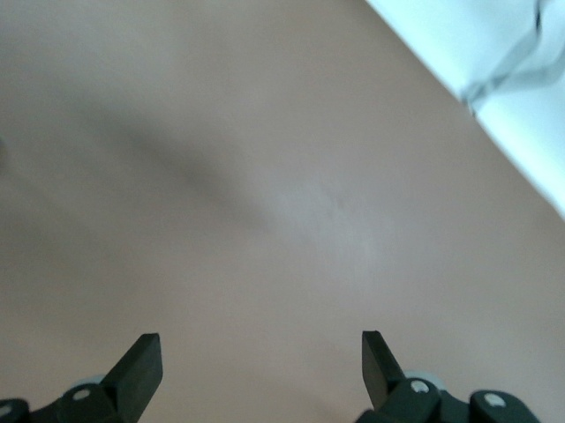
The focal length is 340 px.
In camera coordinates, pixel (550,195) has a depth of 0.48 metres.
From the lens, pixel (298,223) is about 0.45 metres away.
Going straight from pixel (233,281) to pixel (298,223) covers 0.12 metres.
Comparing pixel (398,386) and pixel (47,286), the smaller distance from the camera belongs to pixel (398,386).
